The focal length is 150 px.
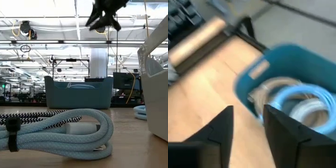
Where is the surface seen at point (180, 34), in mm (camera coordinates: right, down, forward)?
(-1002, -701, 2022)

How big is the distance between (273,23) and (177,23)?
1246mm

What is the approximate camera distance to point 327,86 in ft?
1.23

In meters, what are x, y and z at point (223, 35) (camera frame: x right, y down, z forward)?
(-0.117, -0.198, 0.612)

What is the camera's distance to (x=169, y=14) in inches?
70.06

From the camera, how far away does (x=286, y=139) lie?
0.235 feet

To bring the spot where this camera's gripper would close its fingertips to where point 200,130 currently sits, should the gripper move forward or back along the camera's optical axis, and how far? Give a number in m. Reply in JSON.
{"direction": "back", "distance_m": 0.044}

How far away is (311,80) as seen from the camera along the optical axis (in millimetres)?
405

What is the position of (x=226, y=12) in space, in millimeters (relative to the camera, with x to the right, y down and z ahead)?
(-382, -1063, 2218)

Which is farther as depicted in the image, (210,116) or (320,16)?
(320,16)

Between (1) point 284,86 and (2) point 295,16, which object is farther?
(2) point 295,16

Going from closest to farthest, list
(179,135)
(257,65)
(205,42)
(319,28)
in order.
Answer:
(257,65) < (179,135) < (205,42) < (319,28)

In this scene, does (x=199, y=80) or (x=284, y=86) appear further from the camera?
(x=199, y=80)

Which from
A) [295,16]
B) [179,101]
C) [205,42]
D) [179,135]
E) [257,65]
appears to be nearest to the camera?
[257,65]

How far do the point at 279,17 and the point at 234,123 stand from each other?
5.869 feet

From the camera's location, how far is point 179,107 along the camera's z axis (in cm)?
48.7

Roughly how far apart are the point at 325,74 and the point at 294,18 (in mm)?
1676

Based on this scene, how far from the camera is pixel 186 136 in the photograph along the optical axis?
0.43 meters

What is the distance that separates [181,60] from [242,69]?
27.5 centimetres

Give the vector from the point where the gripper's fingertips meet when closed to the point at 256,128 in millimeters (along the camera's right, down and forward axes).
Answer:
(14, 96, 291)

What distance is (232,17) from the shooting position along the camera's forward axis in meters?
2.14

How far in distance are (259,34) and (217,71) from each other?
139.8 centimetres

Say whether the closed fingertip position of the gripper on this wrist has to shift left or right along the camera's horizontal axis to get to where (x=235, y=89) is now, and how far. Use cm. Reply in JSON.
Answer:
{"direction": "left", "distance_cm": 3.4}

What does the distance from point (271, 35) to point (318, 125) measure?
154.6cm

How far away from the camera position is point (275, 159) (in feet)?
0.29

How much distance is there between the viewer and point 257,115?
14.56 inches

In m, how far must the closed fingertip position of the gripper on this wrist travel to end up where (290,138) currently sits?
0.05
